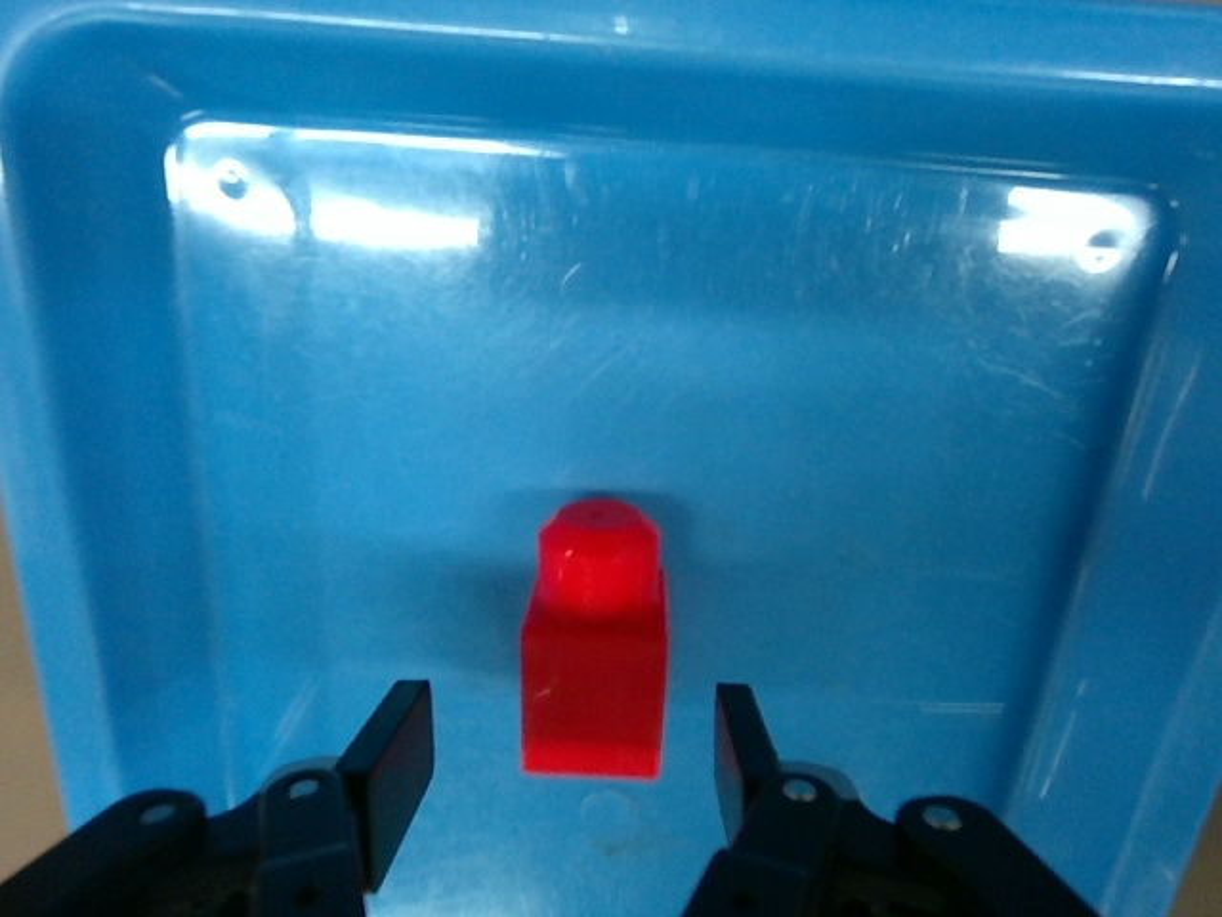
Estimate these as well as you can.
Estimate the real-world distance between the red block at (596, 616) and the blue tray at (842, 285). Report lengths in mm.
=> Around 88 mm.
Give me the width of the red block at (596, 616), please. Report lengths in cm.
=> Probably around 3 cm.
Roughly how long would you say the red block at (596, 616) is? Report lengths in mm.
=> I'd guess 60 mm.
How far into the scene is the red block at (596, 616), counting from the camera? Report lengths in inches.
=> 6 in.
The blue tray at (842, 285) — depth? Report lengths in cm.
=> It's roughly 16 cm from the lens.
